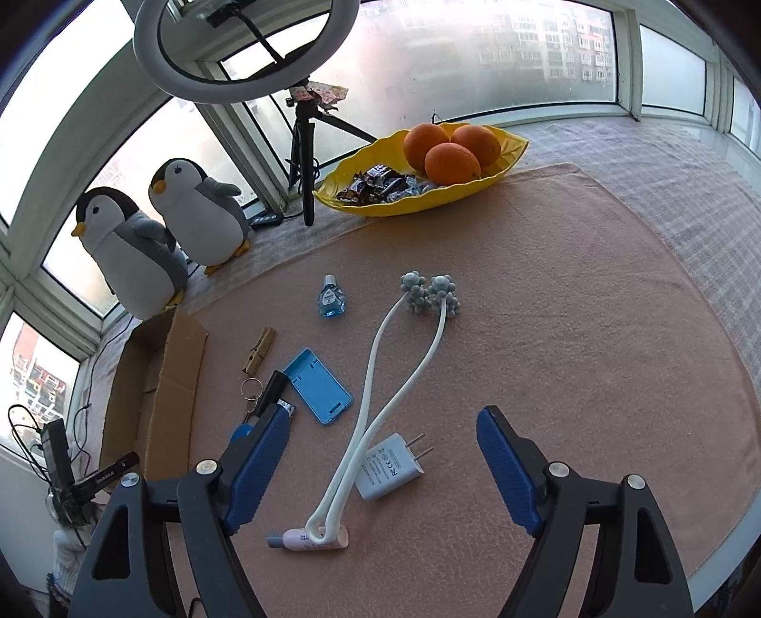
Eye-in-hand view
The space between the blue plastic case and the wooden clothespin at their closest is 4.1 centimetres.
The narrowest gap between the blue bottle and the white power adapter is 14.6 centimetres.
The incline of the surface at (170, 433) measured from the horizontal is 86 degrees.
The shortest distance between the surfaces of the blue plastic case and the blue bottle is 3.8 centimetres.
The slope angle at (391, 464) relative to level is 1 degree.
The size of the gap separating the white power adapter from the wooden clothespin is 16.8 centimetres.
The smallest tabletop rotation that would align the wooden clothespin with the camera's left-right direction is 65 degrees.
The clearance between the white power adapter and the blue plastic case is 5.5 centimetres.
